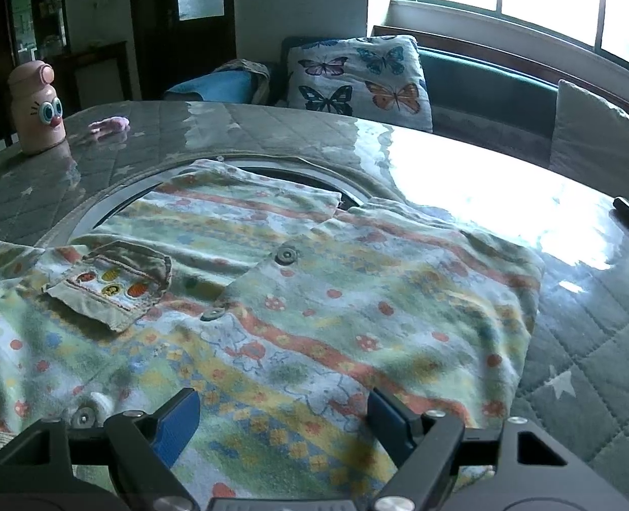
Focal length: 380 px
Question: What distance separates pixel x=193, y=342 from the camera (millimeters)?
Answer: Its depth is about 180 mm.

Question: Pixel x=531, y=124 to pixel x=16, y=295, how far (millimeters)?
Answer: The distance is about 1876 mm.

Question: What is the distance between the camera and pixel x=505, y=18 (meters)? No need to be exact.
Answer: Approximately 1.85 m.

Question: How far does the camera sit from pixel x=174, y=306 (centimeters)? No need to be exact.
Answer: Looks like 21 cm.

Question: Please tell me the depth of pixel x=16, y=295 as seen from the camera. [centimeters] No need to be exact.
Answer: Looks like 20 cm.

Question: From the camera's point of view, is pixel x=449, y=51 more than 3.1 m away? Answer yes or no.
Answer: no

